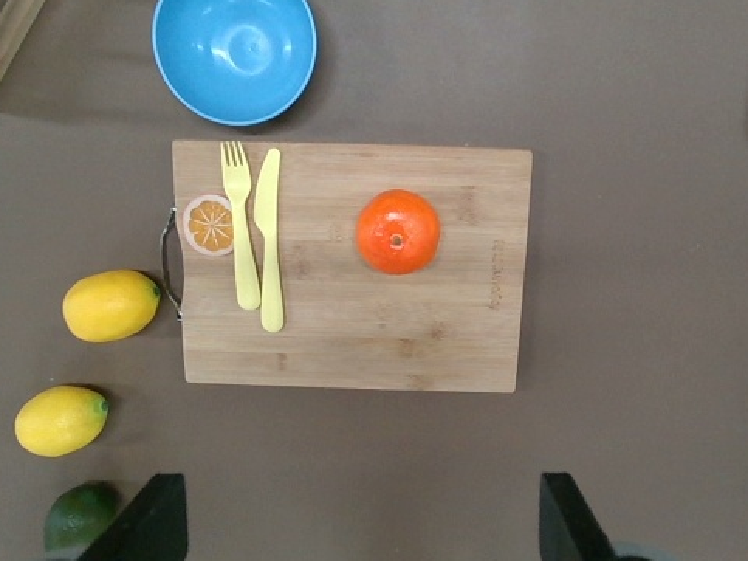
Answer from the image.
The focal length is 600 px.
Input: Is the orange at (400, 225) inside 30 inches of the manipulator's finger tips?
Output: yep
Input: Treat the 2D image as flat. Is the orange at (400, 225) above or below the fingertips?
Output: above
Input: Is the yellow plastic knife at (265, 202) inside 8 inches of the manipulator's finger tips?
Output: nope
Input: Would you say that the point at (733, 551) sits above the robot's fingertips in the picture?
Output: nope
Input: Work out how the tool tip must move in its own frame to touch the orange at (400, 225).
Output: right: 0.3 inches / up: 2.4 inches / forward: 13.7 inches
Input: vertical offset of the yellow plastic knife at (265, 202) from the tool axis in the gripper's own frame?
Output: up: 3.2 inches
